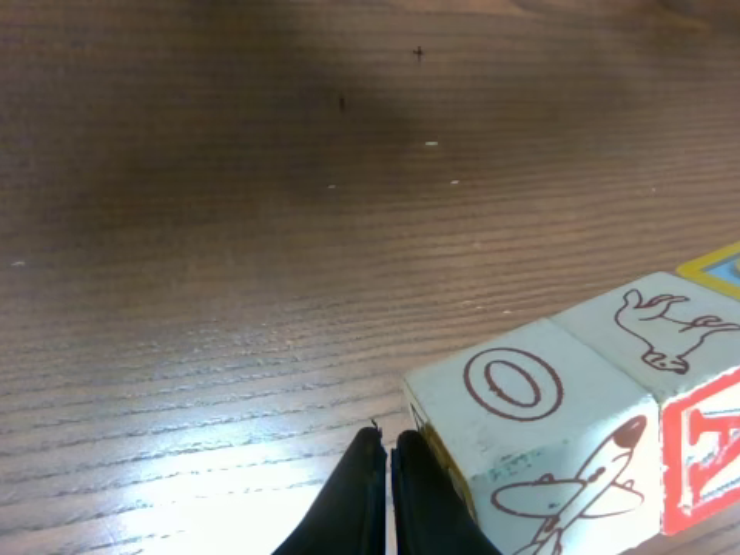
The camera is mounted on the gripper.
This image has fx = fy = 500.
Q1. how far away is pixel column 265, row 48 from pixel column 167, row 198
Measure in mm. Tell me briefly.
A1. Close to 62 mm.

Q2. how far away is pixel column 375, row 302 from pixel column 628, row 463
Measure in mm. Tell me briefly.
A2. Close to 120 mm.

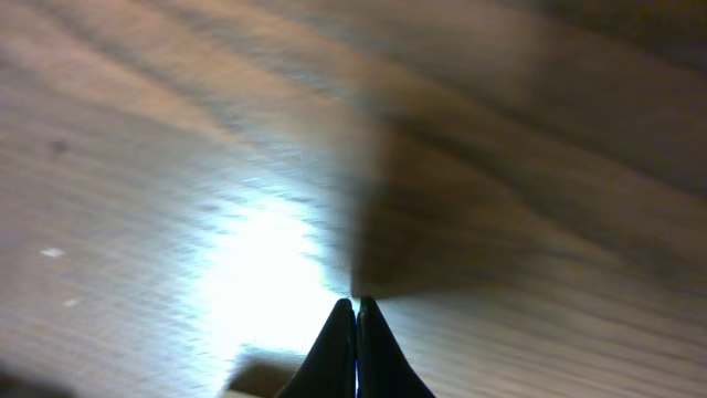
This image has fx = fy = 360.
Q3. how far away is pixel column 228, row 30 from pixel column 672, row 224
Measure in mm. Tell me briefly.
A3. Close to 125 mm.

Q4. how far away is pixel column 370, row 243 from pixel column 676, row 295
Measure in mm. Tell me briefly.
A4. Close to 81 mm.

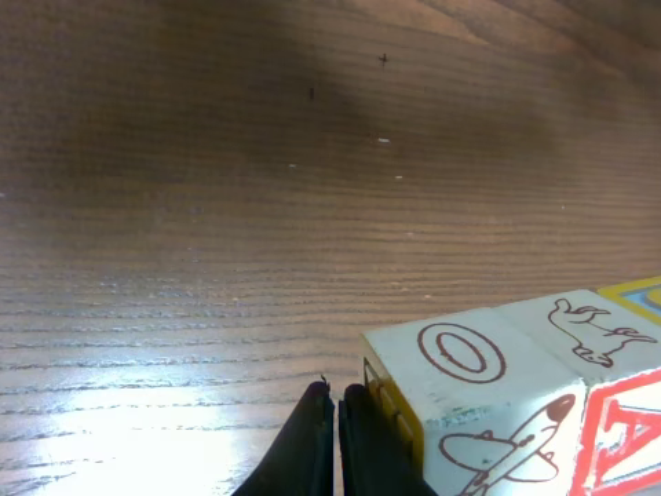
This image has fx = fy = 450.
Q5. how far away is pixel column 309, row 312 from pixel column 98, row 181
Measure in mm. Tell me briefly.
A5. Close to 95 mm.

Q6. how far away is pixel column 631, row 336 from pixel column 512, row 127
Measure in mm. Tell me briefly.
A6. Close to 162 mm.

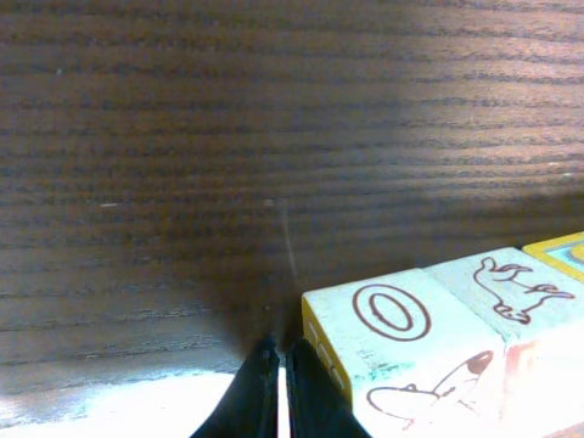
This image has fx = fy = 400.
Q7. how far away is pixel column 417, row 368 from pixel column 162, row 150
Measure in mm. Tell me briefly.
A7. Close to 63 mm.

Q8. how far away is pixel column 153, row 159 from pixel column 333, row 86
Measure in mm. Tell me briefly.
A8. Close to 37 mm.

